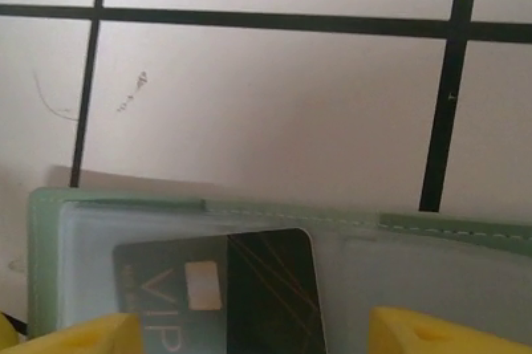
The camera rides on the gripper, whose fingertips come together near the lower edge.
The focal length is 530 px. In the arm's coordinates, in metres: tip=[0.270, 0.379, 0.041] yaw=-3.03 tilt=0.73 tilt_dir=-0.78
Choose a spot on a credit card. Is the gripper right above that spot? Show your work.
Credit card: at (235, 306)
Spot straight below the gripper: (305, 311)
Offset right in the image ≈ -0.016 m
Offset up in the image ≈ 0.000 m
Image right, in the arm's axes = (cos(yaw), sin(yaw)) = (cos(-3.03), sin(-3.03)) = (-0.994, -0.111)
Image up, in the arm's axes = (-sin(yaw), cos(yaw)) = (0.111, -0.994)
Move = offset right × image right + offset up × image up = -0.016 × (-0.994, -0.111) + 0.000 × (0.111, -0.994) = (0.016, 0.002) m
New position = tip + move = (0.270, 0.379) + (0.016, 0.002) = (0.286, 0.381) m
Distance to move = √(0.016² + 0.002²) = 0.016 m
Lined up (within 0.02 m)? 0.016 < 0.02, so yes
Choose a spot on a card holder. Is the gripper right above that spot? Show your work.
Card holder: at (348, 222)
Spot straight below the gripper: (305, 311)
Offset right in the image ≈ 0.009 m
Offset up in the image ≈ 0.019 m
Image right, in the arm's axes = (cos(yaw), sin(yaw)) = (cos(-3.03), sin(-3.03)) = (-0.994, -0.111)
Image up, in the arm's axes = (-sin(yaw), cos(yaw)) = (0.111, -0.994)
Move = offset right × image right + offset up × image up = 0.009 × (-0.994, -0.111) + 0.019 × (0.111, -0.994) = (-0.007, -0.020) m
New position = tip + move = (0.270, 0.379) + (-0.007, -0.020) = (0.263, 0.359) m
Distance to move = √((-0.007)² + (-0.020)²) = 0.021 m
Lined up (within 0.02 m)? 0.021 ≥ 0.02, so no
